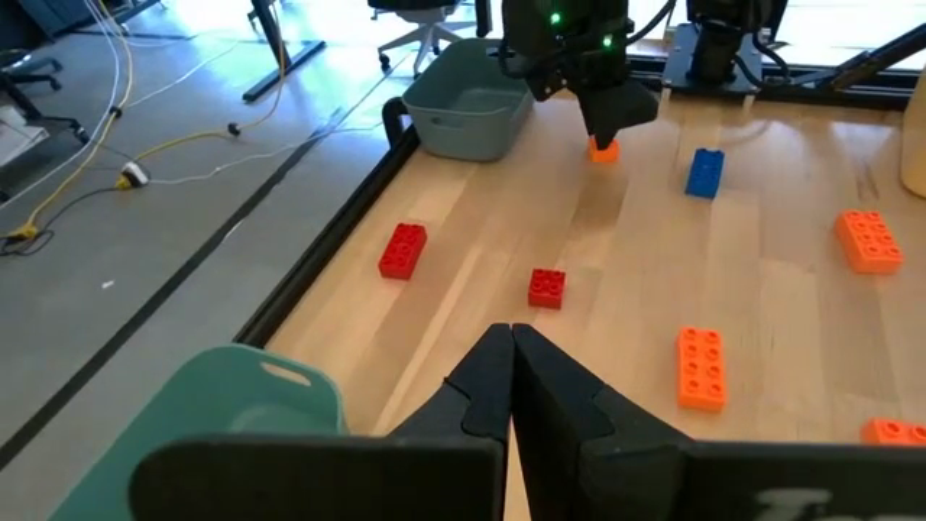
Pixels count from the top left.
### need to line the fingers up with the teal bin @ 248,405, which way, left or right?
left

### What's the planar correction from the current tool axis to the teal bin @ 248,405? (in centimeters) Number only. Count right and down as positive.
-20.2, 19.8

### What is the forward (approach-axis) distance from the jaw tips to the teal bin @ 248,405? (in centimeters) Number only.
24.3

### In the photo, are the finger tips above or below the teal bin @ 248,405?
above

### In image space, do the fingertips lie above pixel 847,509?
yes

